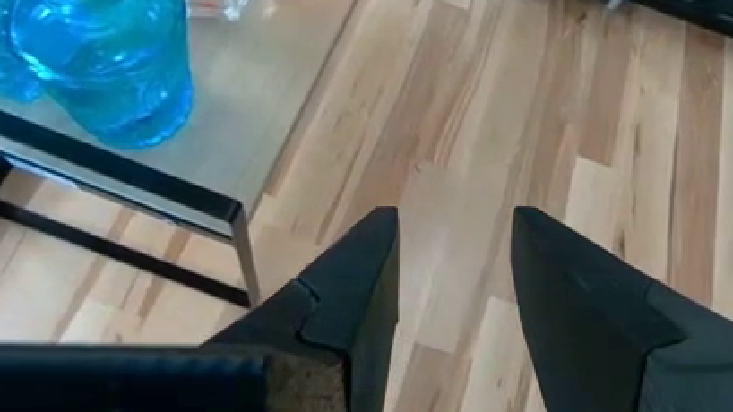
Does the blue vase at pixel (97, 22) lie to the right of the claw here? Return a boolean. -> False
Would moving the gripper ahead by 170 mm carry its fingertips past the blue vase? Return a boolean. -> True
